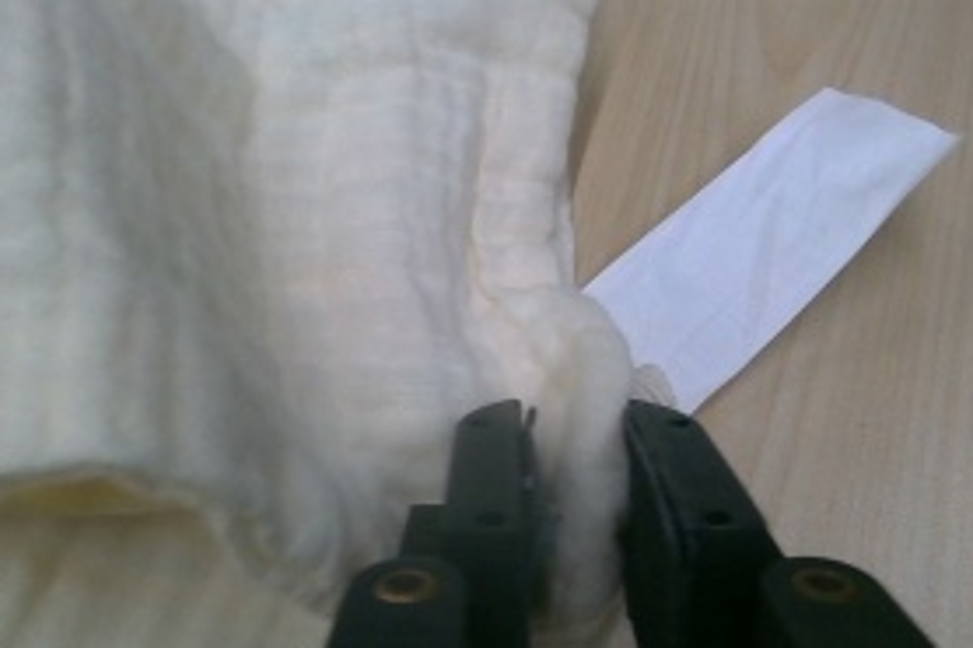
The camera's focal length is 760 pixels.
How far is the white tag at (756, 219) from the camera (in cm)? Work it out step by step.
Real size ≈ 2.9 cm
Endpoints: (720, 176), (817, 291)
Apparent size = √((817 − 720)² + (291 − 176)²) = 150 px
Distance = focal length × real size / apparent size = 760 × 2.9 / 150 = 14.7 cm
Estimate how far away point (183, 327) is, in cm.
9.0
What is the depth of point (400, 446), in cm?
9.4
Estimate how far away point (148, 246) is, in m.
0.092
